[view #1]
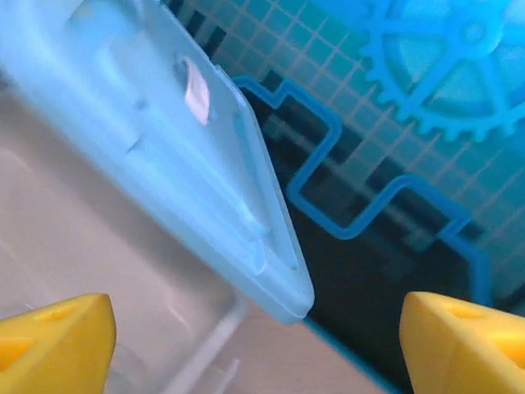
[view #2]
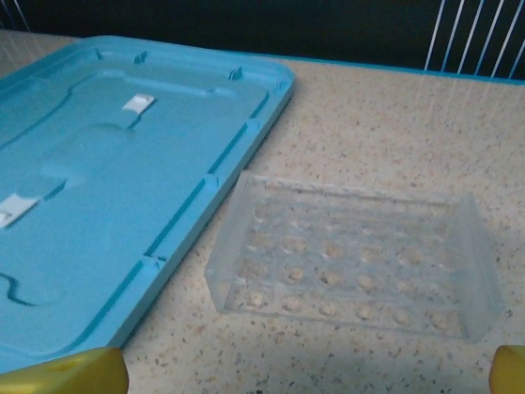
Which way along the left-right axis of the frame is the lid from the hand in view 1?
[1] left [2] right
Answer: 1
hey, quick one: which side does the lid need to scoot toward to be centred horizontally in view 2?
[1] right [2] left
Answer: 1
